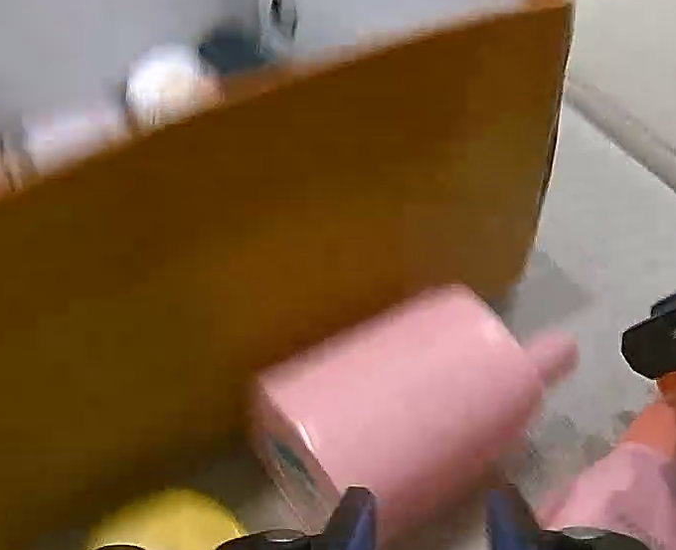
**Please tell me the depth of the spot at <298, 198> as seen from the camera.
A) 9.0 centimeters
B) 80.4 centimeters
C) 38.7 centimeters
D) 18.7 centimeters**
D

**How far is it from the spot at <230, 458> over to the spot at <161, 199>?
A) 9.9 centimeters
B) 7.1 centimeters**
A

**Estimate the camera's range to the spot at <230, 458>.
A) 12.1 centimeters
B) 22.8 centimeters**
B

**Depth of the spot at <163, 90> minus depth of the spot at <391, 330>?
A) 6.6 centimeters
B) 13.7 centimeters
C) 3.2 centimeters**
B

